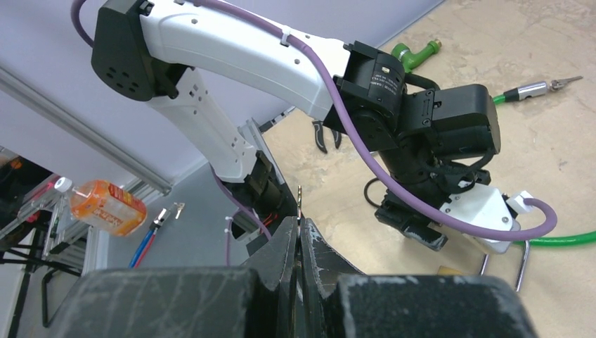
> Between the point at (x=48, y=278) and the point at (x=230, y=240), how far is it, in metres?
2.547 m
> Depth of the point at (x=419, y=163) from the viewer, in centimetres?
32.5 cm
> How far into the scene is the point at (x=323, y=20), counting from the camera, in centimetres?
73.1 cm
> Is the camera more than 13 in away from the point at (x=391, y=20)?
yes
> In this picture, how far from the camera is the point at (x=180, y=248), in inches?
26.7 in
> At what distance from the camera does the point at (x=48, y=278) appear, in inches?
90.6 in
